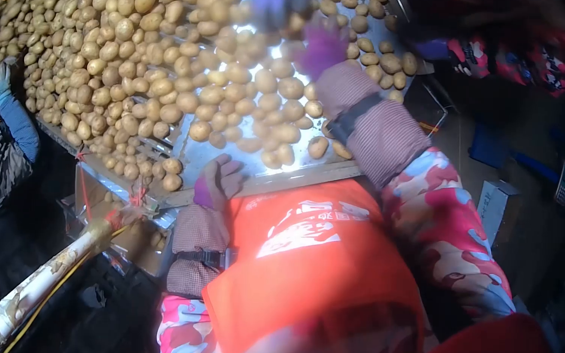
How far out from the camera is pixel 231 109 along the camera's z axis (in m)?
0.48

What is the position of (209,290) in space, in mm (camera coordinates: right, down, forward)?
(-73, 118, 210)

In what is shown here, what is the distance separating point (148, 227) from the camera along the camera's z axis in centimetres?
70.8

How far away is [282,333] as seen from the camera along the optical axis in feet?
0.43

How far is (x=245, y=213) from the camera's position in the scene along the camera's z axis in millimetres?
502

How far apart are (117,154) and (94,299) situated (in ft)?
7.36

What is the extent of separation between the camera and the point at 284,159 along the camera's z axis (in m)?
0.50

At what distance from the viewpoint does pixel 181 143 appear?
0.52m

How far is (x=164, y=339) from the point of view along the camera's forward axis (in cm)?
26.2

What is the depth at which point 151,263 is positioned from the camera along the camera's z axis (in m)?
0.70

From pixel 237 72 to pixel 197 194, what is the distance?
271 mm

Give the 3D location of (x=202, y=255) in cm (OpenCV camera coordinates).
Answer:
(-14.2, 14.3, 38.4)

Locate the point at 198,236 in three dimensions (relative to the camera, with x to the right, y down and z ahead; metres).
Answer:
(-0.149, 0.108, 0.389)

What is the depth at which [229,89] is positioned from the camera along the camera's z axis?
45.6cm
